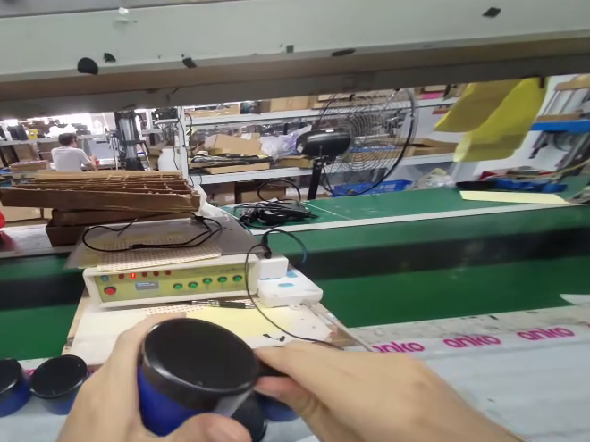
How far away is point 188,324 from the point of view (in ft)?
0.463

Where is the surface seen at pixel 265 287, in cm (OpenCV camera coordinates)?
(-3.9, 13.6, 45.4)

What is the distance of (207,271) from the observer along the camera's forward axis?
1.315 ft

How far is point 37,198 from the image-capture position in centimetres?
48.4

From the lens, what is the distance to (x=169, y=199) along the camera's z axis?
2.076 feet

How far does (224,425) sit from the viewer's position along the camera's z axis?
95 millimetres

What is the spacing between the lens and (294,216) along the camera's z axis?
936 millimetres

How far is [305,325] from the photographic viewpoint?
0.407m

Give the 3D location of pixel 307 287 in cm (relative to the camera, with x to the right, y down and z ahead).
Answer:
(1.9, 13.4, 47.0)

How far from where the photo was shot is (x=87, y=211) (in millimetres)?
585

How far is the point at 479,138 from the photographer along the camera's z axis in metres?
0.974
